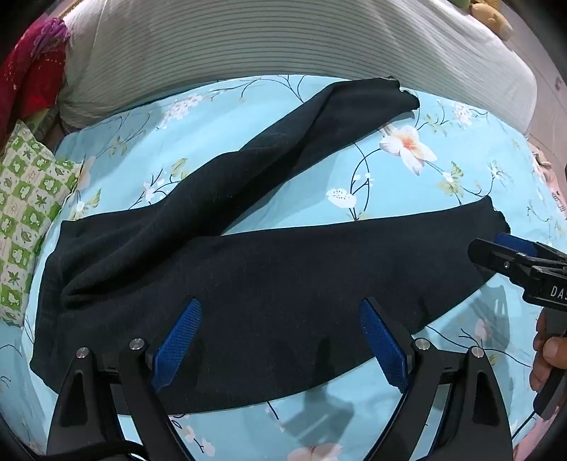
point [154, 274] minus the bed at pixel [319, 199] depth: -2in
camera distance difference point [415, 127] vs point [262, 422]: 5in
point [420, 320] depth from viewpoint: 7in
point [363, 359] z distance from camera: 6in
